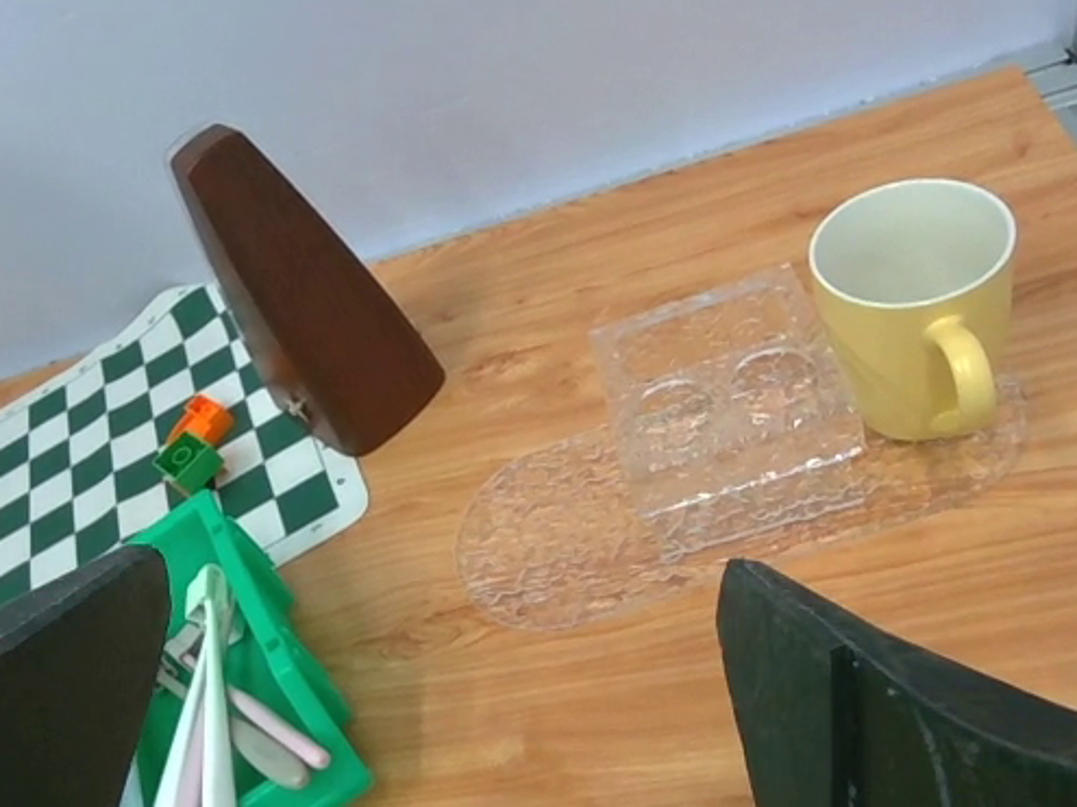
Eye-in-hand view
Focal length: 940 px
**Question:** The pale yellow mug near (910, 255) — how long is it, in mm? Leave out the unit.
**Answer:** 118

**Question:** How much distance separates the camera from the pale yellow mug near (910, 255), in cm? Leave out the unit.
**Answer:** 43.1

